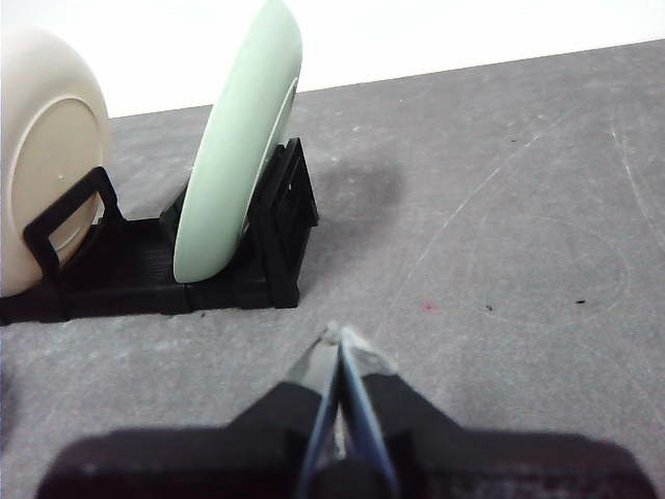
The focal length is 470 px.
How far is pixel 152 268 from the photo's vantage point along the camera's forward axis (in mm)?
403

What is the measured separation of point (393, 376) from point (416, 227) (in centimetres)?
29.7

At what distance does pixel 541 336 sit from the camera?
27.2cm

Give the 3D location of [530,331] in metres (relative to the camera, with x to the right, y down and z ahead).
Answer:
(0.112, 0.049, 0.277)

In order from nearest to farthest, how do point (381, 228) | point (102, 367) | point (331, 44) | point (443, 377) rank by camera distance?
point (443, 377) → point (102, 367) → point (381, 228) → point (331, 44)

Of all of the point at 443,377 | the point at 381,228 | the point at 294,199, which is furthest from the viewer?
the point at 381,228

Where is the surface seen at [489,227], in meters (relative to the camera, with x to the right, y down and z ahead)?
(0.117, -0.017, 0.369)

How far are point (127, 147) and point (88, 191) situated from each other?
0.331m

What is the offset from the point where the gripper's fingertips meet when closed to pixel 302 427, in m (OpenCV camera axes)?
(-0.006, 0.004, -0.055)

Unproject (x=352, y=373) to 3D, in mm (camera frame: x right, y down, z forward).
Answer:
(3, 27, 100)

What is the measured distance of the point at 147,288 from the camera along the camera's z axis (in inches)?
13.57

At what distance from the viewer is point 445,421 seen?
83 millimetres

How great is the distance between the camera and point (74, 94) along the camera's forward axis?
34.7 centimetres

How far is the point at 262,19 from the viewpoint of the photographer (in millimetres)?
255

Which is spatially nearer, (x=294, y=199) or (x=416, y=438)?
(x=416, y=438)

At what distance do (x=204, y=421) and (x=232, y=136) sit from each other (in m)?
0.158

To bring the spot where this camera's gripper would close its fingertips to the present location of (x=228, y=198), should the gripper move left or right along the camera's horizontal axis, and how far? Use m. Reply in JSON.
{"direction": "left", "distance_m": 0.060}

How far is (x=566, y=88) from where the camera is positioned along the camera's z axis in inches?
22.52

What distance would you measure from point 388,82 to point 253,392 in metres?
0.583

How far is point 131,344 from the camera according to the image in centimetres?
32.9

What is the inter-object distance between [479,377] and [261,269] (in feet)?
0.521

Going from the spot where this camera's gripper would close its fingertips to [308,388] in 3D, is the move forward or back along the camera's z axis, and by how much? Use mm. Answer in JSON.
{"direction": "back", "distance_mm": 41}

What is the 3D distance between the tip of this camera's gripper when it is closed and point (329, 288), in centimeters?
21.0

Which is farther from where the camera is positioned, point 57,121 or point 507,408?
point 57,121

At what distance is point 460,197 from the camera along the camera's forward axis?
0.415 m

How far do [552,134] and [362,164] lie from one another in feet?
0.643

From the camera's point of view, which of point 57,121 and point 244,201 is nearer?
point 244,201
